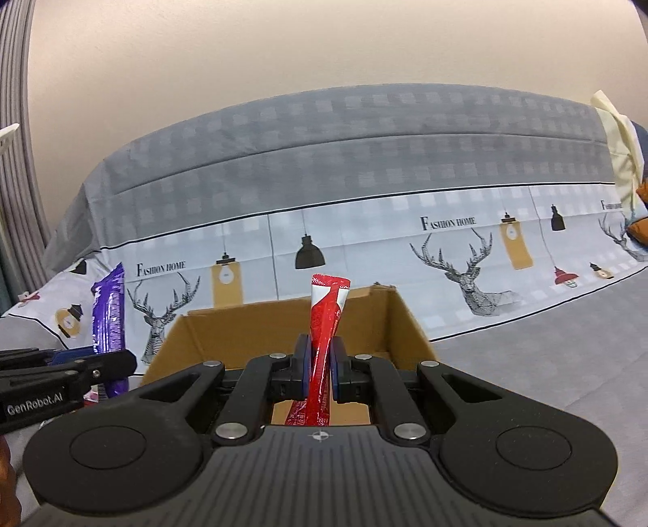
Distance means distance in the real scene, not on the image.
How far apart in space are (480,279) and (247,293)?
460mm

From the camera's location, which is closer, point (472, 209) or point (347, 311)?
point (347, 311)

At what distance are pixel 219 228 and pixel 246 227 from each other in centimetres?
5.8

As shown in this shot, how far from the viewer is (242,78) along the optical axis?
2.108ft

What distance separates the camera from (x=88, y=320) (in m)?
0.469

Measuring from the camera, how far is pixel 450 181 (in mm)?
589

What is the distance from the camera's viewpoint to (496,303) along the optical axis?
19.70 inches

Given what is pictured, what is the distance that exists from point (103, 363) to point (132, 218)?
0.569m

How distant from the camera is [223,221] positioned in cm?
58.8

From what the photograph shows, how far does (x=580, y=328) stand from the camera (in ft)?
1.244

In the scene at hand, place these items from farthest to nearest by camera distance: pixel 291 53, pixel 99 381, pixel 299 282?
1. pixel 291 53
2. pixel 299 282
3. pixel 99 381

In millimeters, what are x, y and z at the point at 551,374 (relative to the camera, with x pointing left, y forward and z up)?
(-326, 323, -148)

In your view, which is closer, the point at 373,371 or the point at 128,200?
the point at 373,371

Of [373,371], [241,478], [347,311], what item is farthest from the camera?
[347,311]

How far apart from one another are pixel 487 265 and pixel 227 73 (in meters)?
0.779

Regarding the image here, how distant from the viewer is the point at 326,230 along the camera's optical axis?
1.909ft

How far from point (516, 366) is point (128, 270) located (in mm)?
767

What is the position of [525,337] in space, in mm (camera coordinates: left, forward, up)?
(-329, 405, -109)

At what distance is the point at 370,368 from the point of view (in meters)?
0.092

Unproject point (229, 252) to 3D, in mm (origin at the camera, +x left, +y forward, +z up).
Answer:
(188, 579, 38)

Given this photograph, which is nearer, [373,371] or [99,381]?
[373,371]

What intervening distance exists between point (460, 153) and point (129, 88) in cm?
90.9

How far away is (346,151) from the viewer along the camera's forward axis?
576 mm
